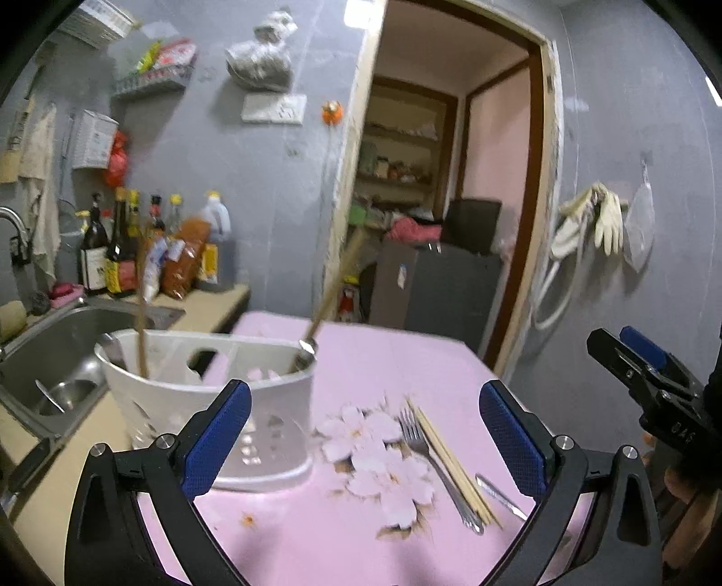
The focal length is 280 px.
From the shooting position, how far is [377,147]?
1853 mm

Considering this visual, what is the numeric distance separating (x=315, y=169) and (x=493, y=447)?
0.715m

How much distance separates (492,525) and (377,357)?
1.070 feet

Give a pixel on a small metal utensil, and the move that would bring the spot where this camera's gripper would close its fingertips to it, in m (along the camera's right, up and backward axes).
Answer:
(498, 496), offset (0.142, -0.165, -0.081)

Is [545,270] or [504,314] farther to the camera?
[504,314]

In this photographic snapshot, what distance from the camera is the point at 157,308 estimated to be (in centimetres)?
48.5

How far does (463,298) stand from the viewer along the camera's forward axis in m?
1.268

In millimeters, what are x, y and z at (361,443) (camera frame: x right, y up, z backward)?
(-1, -153, -277)

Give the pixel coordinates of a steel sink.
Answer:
(67,352)

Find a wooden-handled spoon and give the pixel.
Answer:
[328,298]

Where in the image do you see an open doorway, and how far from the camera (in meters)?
[451, 180], 1.835 meters

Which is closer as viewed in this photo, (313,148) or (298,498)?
(298,498)

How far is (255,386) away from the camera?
162mm

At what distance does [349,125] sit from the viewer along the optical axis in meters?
0.637

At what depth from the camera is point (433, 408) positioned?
0.357 meters

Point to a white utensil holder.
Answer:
(203, 406)

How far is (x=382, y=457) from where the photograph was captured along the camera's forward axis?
26.1 centimetres

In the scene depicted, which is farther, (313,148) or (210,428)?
(313,148)

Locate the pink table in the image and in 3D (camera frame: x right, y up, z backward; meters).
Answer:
(361, 540), at (-0.001, -0.192, -0.164)

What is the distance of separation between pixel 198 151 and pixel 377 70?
171.2cm

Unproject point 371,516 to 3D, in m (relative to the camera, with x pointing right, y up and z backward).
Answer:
(0.008, -0.184, -0.188)

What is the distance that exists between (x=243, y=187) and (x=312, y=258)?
0.279 metres

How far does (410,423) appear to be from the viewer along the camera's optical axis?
12.75 inches
